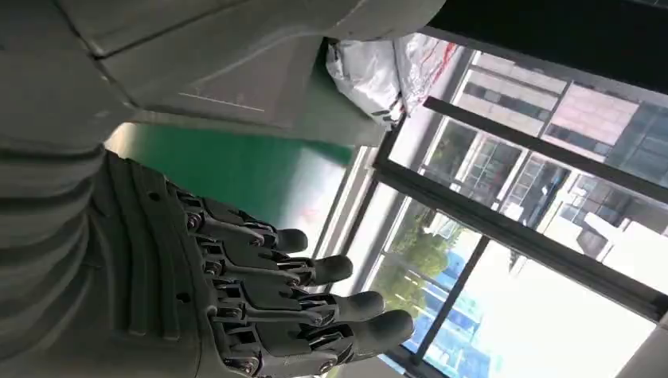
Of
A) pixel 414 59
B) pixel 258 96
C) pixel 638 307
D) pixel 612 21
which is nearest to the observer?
pixel 612 21

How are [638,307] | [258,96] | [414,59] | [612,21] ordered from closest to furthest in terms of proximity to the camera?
[612,21] → [258,96] → [414,59] → [638,307]

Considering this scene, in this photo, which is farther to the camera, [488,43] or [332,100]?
[332,100]

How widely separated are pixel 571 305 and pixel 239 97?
2.724 meters

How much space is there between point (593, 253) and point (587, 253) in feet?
0.114

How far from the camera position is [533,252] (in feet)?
7.875

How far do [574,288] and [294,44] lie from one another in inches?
104.93

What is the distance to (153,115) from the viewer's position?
11.18 inches

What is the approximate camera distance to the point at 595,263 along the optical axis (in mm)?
2243

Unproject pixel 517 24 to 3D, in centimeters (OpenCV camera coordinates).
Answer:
(14.8, -13.4, 27.7)

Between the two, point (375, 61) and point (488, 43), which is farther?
point (375, 61)

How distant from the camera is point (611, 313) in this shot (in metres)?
2.178

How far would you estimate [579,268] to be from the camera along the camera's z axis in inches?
89.75

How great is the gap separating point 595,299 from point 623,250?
1.191ft

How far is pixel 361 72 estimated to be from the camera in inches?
17.95

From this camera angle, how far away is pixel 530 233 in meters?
2.422

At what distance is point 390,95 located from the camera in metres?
0.561

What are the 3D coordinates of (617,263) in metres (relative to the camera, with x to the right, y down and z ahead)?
(1.831, 0.484, 2.190)

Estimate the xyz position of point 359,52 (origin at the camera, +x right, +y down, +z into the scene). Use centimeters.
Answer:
(3.2, -17.3, 43.7)

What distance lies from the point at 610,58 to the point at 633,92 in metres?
0.033

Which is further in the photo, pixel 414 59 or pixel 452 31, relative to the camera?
pixel 414 59

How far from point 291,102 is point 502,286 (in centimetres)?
257.2

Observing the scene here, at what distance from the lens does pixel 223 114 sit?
328 millimetres
